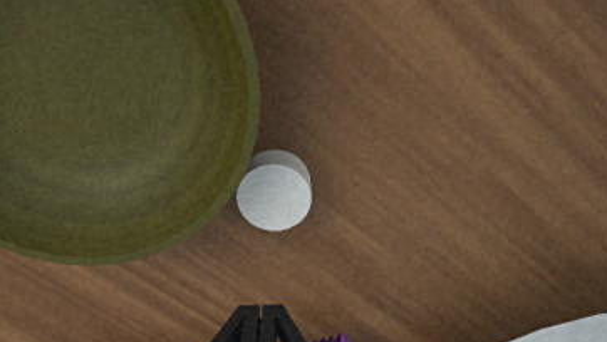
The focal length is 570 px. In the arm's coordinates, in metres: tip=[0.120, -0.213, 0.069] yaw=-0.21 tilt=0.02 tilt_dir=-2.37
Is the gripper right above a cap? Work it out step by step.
Cap: at (274, 190)
Spot straight below the gripper: (271, 186)
Error right in the picture ~ 0.000 m
Error up in the picture ~ -0.001 m
Picture right, in the arm's axes = (cos(yaw), sin(yaw)) = (cos(-0.21), sin(-0.21)) = (0.978, -0.208)
Picture up, in the arm's axes = (-sin(yaw), cos(yaw)) = (0.208, 0.978)
Move = error right * picture right + error up * picture up = 0.000 * (0.978, -0.208) + (-0.001) * (0.208, 0.978) = (0.000, -0.001) m
Goal = tip + move = (0.120, -0.213) + (0.000, -0.001) = (0.120, -0.214) m
Length of the move = sqrt(0.000**2 + (-0.001)**2) = 0.001 m
Lined up (within 0.02 m)? 0.001 < 0.02, so yes
